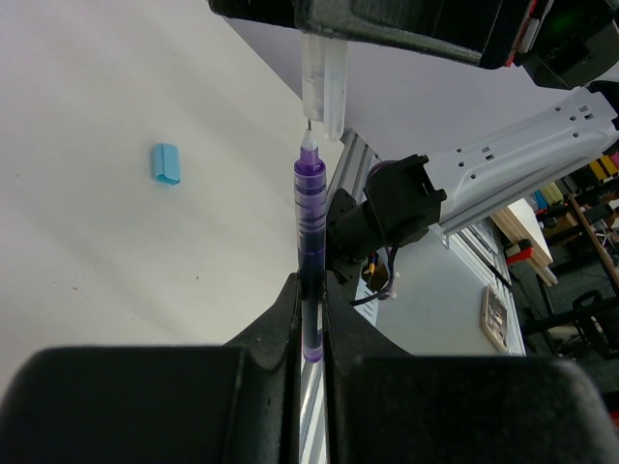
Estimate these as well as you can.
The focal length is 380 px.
Is the light blue cap at (166, 161) a place that the small translucent pen cap at (325, 55) reaches by moving closer to the camera or farther from the camera? -> Farther.
The gripper's maximum opening is 1 centimetre. Is the light blue cap at (166, 161) narrow enough to go between the fingers? Write 1 for yes and 0 for no. -> 0
Someone wants to drag the light blue cap at (166, 161) to the small translucent pen cap at (325, 55). Do they drag it right or left in the picture? -> Right.
